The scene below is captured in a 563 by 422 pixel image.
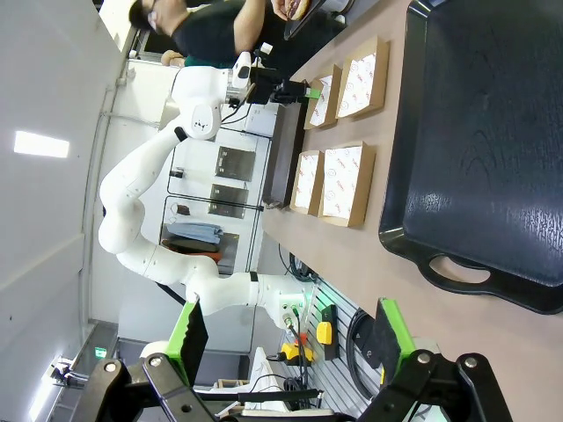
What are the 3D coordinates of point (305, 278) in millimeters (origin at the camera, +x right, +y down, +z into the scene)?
(66, 197, 1033)

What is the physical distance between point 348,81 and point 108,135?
414.9 centimetres

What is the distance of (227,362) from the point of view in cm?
441.1

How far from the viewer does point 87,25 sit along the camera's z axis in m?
2.313

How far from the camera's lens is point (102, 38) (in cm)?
278.4

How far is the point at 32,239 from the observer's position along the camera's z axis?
2209 mm

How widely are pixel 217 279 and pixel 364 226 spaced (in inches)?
24.34

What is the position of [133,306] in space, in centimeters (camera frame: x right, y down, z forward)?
(-212.9, 123.5, 400.6)

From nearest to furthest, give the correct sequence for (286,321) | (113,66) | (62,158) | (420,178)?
(420,178), (286,321), (62,158), (113,66)

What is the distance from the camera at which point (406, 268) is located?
38.4 cm

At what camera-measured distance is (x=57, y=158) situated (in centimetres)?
252.0

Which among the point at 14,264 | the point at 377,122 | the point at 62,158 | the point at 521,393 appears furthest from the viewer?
the point at 62,158

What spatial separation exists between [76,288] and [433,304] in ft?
13.835

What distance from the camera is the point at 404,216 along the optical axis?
15.83 inches

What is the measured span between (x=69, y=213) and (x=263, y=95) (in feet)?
10.693

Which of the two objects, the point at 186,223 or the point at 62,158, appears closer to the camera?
the point at 62,158

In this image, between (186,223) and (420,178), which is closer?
(420,178)

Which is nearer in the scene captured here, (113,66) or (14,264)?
(14,264)

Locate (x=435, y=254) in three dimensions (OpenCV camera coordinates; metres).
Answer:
(0.167, 0.041, 0.328)

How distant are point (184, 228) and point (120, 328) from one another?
1.769 metres

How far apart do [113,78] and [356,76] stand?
4.158 m

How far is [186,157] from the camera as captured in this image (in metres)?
4.142

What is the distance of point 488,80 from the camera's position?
27.5 cm
